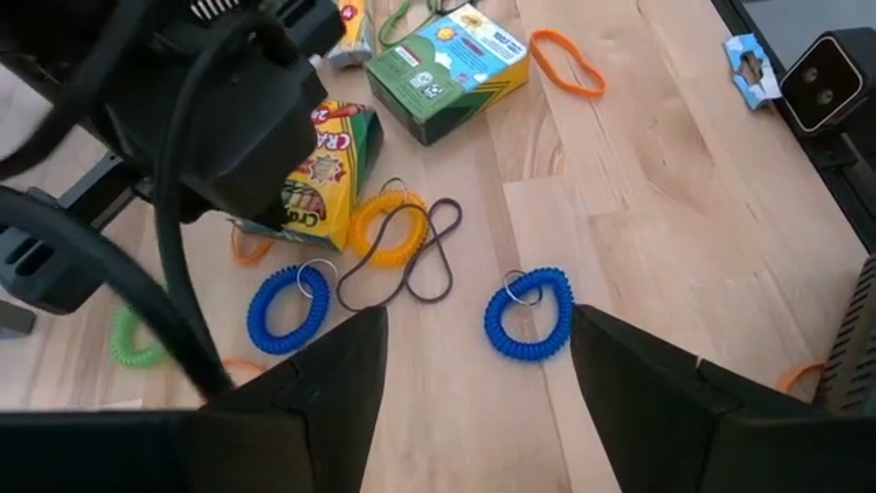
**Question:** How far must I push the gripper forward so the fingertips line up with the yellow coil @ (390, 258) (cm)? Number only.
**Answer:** 16.0

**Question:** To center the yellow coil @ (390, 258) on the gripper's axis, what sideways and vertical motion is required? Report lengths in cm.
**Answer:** 4.2 left; 4.3 down

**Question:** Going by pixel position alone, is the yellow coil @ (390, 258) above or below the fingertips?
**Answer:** above

